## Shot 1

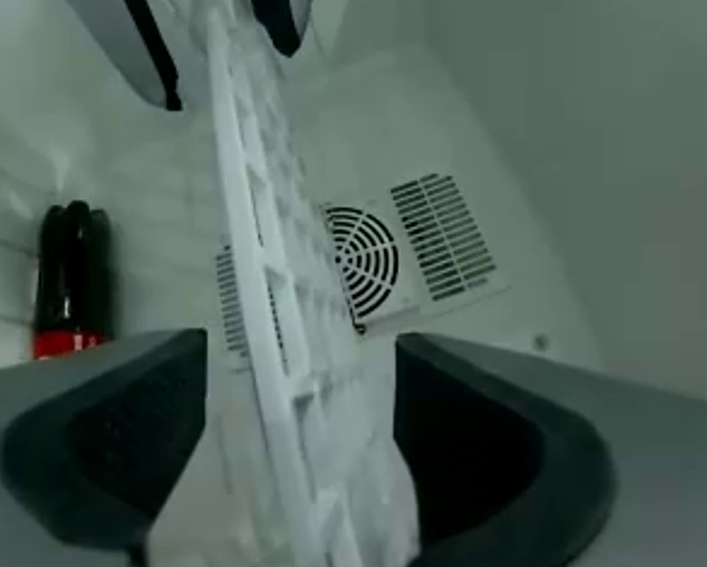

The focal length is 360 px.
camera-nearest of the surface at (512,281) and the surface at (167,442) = The surface at (167,442)
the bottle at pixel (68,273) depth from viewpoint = 242 millimeters
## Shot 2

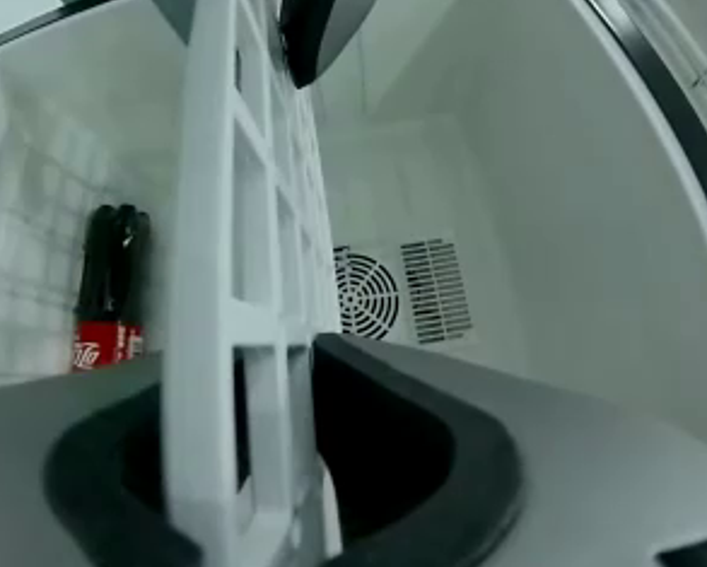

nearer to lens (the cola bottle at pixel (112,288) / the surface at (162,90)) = The surface at (162,90)
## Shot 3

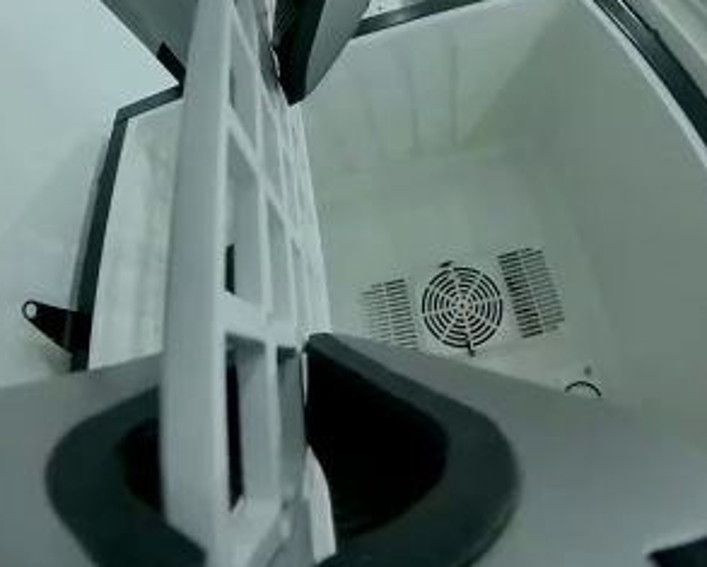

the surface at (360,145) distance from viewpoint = 364 millimeters
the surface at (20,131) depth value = 195 millimeters
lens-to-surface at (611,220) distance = 298 millimeters
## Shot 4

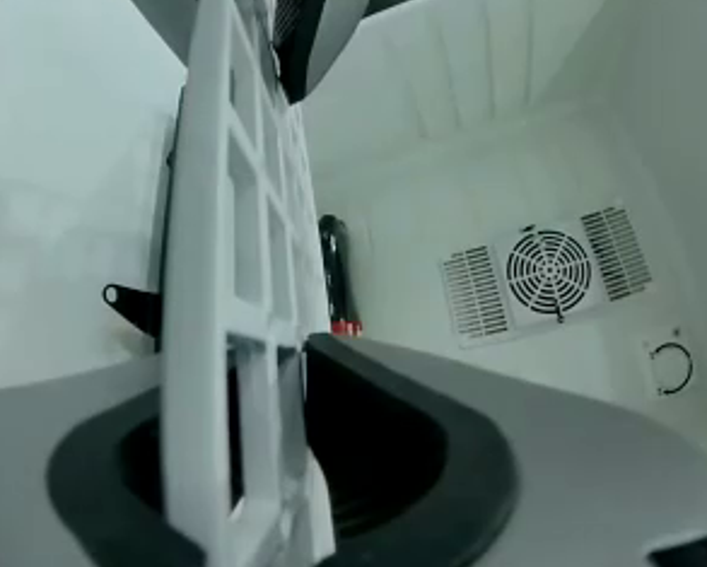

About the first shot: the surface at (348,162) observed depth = 281 millimeters
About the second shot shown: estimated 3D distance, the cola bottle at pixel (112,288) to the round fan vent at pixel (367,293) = 226 millimeters
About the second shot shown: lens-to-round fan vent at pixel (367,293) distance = 323 millimeters
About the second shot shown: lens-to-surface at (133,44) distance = 192 millimeters
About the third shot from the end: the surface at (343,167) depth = 353 millimeters
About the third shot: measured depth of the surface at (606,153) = 266 millimeters
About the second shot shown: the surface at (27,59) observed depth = 175 millimeters
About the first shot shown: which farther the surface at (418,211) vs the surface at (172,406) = The surface at (418,211)
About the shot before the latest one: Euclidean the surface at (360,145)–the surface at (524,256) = 212 millimeters
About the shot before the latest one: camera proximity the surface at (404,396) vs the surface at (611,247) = The surface at (404,396)
